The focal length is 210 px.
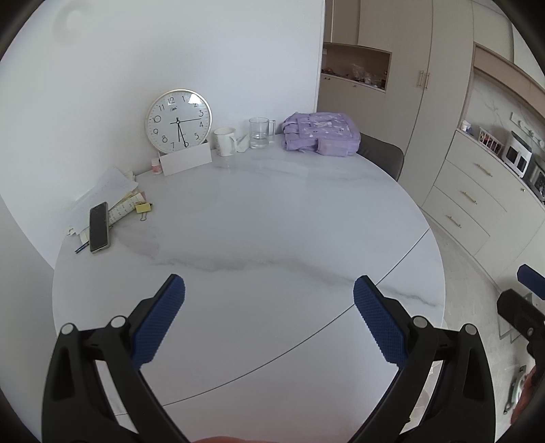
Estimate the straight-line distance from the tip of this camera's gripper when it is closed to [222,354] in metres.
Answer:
0.28

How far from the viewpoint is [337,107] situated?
2151 mm

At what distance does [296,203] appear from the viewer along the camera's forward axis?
0.60 meters

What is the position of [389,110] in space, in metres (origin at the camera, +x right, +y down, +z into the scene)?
(1.194, -1.085, 1.598)

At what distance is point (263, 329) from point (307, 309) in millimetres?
93

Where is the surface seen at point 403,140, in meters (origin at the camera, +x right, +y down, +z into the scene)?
(1.313, -0.788, 1.626)

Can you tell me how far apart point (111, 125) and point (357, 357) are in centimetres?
96.4

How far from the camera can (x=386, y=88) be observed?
150.0cm

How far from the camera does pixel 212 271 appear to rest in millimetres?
436

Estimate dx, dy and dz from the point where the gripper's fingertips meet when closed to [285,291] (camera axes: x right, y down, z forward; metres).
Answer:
(0.034, 0.107, 0.276)

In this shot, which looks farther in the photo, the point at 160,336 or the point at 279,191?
the point at 279,191

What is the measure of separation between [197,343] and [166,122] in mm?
711

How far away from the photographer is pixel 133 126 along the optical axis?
594mm

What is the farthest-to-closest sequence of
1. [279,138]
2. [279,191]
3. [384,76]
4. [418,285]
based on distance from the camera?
1. [384,76]
2. [279,138]
3. [279,191]
4. [418,285]

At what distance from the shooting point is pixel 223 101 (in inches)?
28.84

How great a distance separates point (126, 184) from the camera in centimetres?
62.3

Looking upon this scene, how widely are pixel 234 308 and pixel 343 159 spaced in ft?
2.37

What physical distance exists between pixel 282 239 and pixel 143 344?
0.45 metres

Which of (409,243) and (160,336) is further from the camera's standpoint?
(409,243)

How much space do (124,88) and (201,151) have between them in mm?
394

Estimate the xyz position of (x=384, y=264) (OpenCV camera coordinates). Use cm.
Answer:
(28.3, 10.7, 45.1)

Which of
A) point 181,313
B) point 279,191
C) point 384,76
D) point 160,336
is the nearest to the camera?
point 160,336

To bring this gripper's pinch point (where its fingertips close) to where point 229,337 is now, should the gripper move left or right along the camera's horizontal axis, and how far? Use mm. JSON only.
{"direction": "left", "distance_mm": 70}

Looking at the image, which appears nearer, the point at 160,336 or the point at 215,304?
the point at 160,336

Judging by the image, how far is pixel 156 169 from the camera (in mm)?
696

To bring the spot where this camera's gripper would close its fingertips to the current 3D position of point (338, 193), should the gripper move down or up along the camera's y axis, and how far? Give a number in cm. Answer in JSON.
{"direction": "up", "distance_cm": 12.5}

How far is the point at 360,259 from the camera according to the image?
1.521 feet
